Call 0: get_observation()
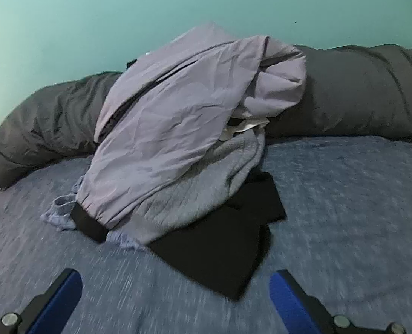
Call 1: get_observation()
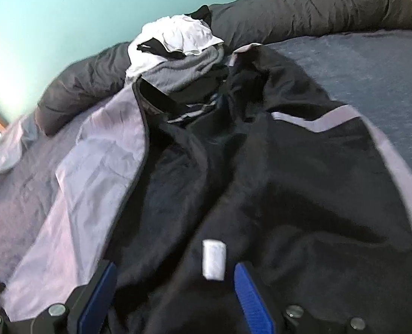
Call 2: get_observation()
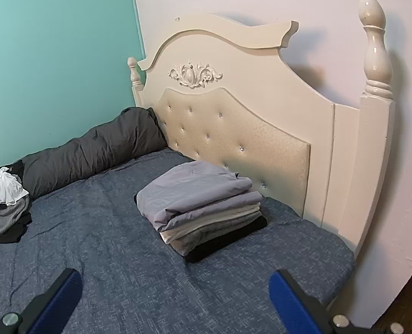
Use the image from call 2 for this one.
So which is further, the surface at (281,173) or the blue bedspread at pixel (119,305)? The surface at (281,173)
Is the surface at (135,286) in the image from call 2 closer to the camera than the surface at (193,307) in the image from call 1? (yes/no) No
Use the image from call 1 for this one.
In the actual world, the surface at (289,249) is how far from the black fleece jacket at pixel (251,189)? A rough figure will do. Around 2 inches
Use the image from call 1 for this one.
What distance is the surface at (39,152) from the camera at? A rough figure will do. Around 33 inches
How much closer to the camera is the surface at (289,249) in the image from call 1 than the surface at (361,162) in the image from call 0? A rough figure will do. 8 inches
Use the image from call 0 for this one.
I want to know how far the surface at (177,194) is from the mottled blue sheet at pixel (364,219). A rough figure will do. Around 11 inches
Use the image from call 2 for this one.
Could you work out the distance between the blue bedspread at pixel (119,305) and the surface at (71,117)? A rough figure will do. Around 47 inches
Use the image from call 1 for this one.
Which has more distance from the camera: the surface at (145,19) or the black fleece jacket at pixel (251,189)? The surface at (145,19)
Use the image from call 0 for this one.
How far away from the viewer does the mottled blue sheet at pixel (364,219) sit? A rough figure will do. Around 11 inches
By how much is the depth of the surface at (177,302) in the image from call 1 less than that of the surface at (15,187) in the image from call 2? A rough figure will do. 27 inches
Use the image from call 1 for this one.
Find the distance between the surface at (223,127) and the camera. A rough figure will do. Around 14 inches
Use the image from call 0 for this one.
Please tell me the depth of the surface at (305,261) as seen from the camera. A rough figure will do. Around 9 inches
